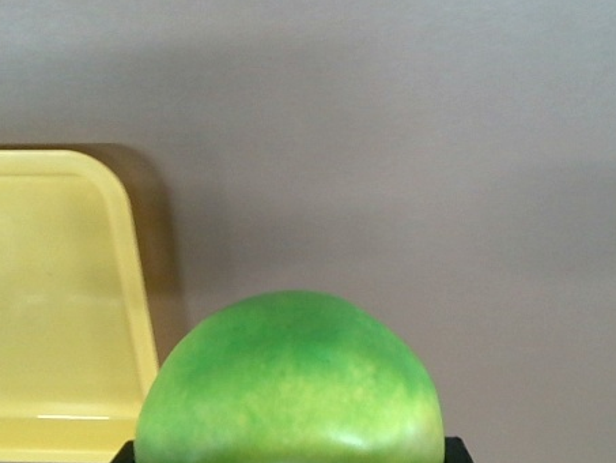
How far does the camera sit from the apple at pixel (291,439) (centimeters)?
11.1 centimeters
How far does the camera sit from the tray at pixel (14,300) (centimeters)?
40.8 centimeters
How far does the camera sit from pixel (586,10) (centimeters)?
30.7 centimeters
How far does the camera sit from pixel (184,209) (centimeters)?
37.2 centimeters
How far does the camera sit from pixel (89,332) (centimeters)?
41.4 centimeters
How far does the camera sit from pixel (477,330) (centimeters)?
39.2 centimeters
